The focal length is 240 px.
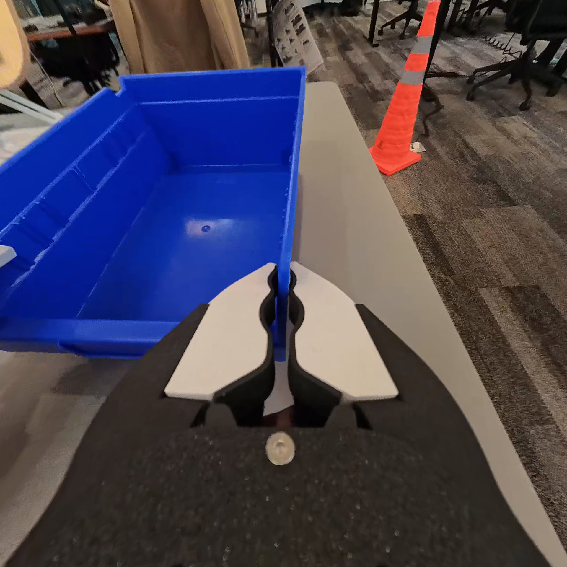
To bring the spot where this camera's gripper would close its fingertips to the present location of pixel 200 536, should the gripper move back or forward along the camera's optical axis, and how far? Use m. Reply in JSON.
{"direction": "back", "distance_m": 0.105}

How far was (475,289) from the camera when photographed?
3.351ft

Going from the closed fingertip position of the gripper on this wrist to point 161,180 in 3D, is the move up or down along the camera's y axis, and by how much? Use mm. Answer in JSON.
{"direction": "up", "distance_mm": 132}

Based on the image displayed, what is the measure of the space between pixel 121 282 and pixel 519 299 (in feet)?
4.446

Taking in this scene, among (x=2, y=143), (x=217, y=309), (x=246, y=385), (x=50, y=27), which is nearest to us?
(x=246, y=385)

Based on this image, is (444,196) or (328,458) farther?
(444,196)

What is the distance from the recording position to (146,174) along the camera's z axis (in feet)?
0.986

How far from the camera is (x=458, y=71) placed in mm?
2368

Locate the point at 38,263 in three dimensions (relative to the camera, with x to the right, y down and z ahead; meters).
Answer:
(-0.190, -0.015, 0.185)

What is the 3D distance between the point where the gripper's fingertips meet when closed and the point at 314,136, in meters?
0.336

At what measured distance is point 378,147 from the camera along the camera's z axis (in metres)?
1.521

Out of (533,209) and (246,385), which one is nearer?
(246,385)

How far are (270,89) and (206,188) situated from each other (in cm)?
13.4

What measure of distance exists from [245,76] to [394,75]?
315.2cm

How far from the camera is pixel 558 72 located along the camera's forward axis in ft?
6.831

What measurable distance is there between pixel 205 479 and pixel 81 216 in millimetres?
263

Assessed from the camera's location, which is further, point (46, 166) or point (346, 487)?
point (46, 166)

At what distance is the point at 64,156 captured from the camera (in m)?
0.208

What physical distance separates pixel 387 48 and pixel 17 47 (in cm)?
415.4

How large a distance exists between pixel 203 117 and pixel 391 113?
4.993 ft

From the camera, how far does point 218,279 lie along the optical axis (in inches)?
8.91

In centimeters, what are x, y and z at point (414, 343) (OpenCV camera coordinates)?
(10.2, 4.6, 18.5)

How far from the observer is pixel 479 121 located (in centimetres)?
180.2

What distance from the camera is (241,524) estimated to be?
0.040 meters

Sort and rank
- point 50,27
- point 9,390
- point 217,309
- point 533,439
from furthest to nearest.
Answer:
point 50,27
point 533,439
point 9,390
point 217,309

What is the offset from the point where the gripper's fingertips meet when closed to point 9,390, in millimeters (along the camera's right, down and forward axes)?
(-214, 94, 44)

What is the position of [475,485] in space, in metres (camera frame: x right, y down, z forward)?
(0.038, 0.040, 0.047)
